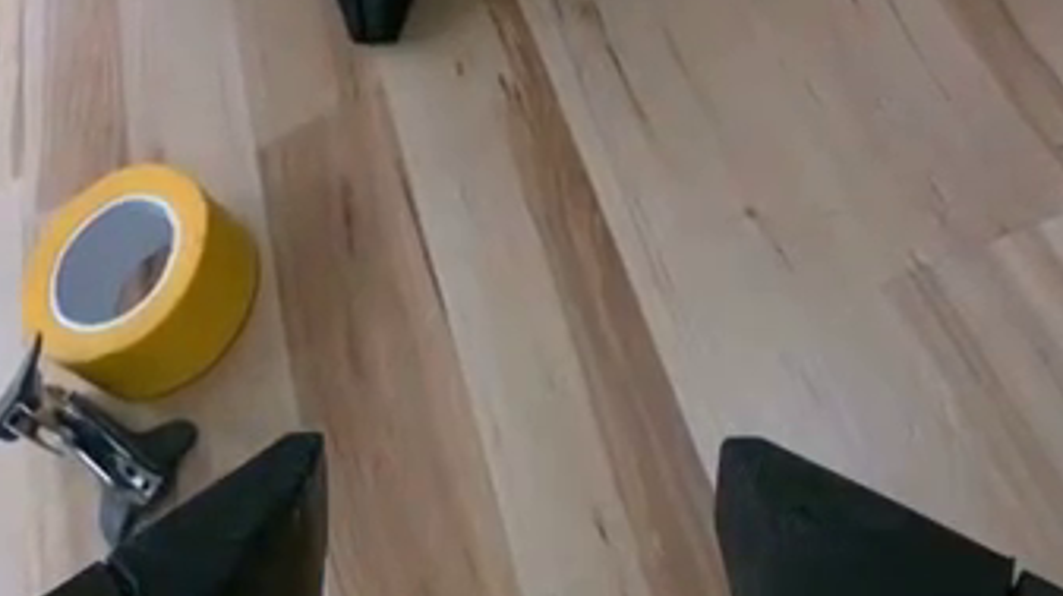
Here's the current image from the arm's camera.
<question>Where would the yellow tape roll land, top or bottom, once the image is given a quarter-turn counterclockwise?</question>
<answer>bottom</answer>
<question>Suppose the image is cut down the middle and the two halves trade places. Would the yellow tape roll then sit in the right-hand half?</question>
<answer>yes</answer>
